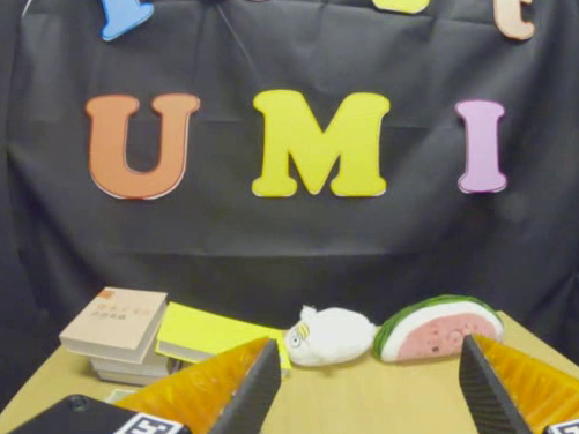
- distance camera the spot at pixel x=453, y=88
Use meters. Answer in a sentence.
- Relative to the camera, the spot at pixel x=453, y=88 sits at a depth of 0.876 meters.
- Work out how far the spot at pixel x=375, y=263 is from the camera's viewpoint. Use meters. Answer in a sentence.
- The image puts the spot at pixel x=375, y=263 at a depth of 0.942 meters.
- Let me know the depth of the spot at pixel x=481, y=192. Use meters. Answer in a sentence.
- Looking through the camera, the spot at pixel x=481, y=192 is about 0.924 meters away.
